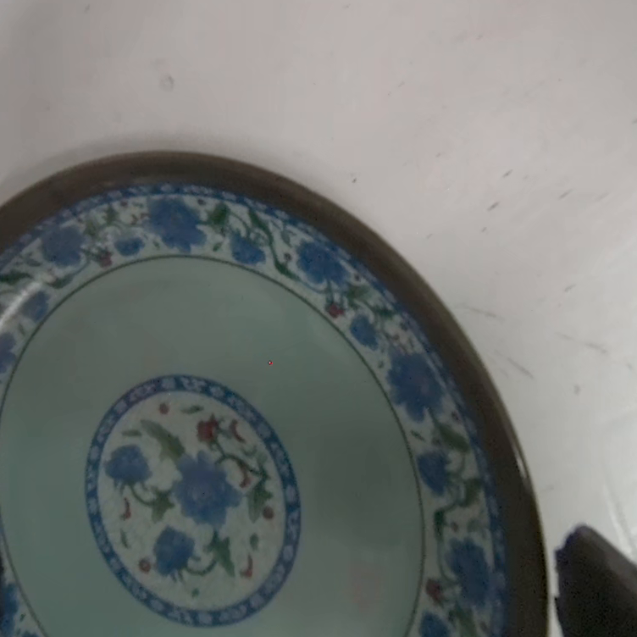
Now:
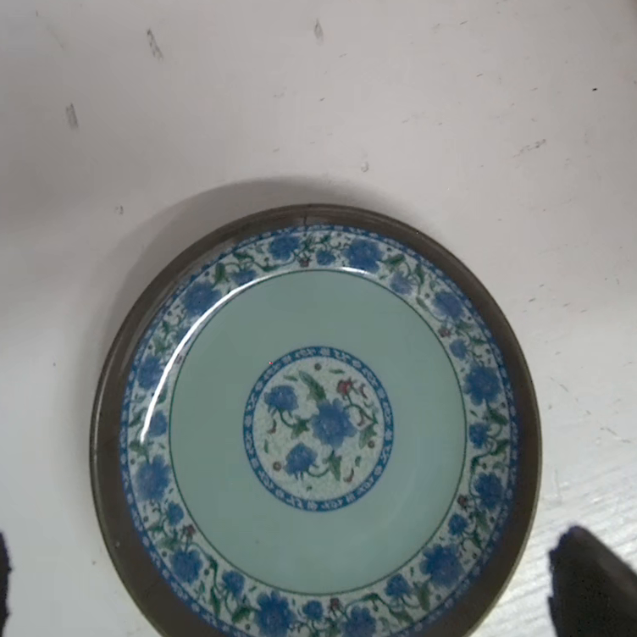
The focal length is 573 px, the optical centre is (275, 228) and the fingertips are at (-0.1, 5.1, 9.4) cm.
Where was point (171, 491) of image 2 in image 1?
[23, 617]
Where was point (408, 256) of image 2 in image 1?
[230, 203]
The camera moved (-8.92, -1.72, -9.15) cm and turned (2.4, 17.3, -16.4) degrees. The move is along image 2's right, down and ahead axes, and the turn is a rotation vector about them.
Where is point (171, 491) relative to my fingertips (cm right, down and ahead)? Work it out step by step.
In image 1: (23, 617)
Lens distortion: small
Corrected for the turn = (23, 617) rotated by (-2.4, -17.3, 16.4) degrees = (-383, 617)
Disparity in x = -383 - 171 = -554 px
Pixels from centre = -383 - 275 = -658 px
Depth = (focal length × move right - pixels from centre × move ahead) / disparity = (573 × (-8.92) - (-658) × (-9.15)) / (-554) = (-5111.16 - 6020.7) / (-554) = -11131.86 / (-554) = 20.1 cm
Right of the camera ≈ -3.6 cm
Down from the camera ≈ 8.6 cm
From the fingertips = (right, down, depth) - fingertips = (-3.6, 8.6, 20.1) - (-0.1, 5.1, 9.4) = (-3.5, 3.5, 10.7) cm
If I closed now, would that point be between the fingertips? no
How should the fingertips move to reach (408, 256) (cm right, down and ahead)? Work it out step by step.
In image 1: (230, 203)
Lens distortion: small
Corrected for the turn = (230, 203) rotated by (-2.4, -17.3, 16.4) degrees = (55, 188)
Disparity in x = 55 - 408 = -353 px
Pixels from centre = 55 - 275 = -220 px
Depth = (focal length × move right - pixels from centre × move ahead) / disparity = (573 × (-8.92) - (-220) × (-9.15)) / (-353) = (-5111.16 - 2013) / (-353) = -7124.16 / (-353) = 20.2 cm
Right of the camera = (x - centre x) × depth / focal length = (408 - 275) × 20.2 / 573 = 4.7 cm
Down from the camera = (y - centre y) × depth / focal length = (256 - 228) × 20.2 / 573 = 1.0 cm
From the fingertips = (right, down, depth) - fingertips = (4.7, 1.0, 20.2) - (-0.1, 5.1, 9.4) = (4.8, -4.1, 10.8) cm
If I closed now, would that point be between the fingertips? no
